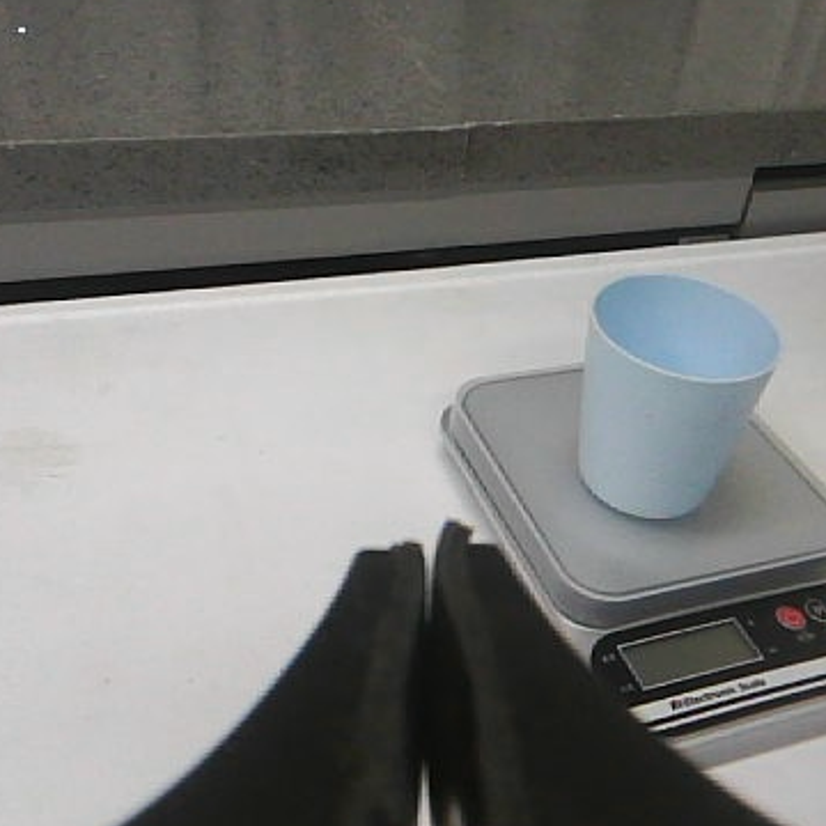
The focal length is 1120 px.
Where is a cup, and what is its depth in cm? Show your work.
Location: (682, 354)
Edge pixels: (614, 508), (705, 282)
Size in pixels = sqrt((705 - 614)^2 + (508 - 282)^2) = 244 px
Physical size ≈ 10.1 cm
Distance from the camera = focal length * physical size / size in pixels = 1120 * 10.1 / 244 = 46.4 cm
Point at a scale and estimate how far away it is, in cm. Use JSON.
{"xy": [737, 627], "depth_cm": 44.8}
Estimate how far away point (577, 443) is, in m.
0.508
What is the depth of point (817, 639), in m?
0.448
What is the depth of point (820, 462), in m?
0.574
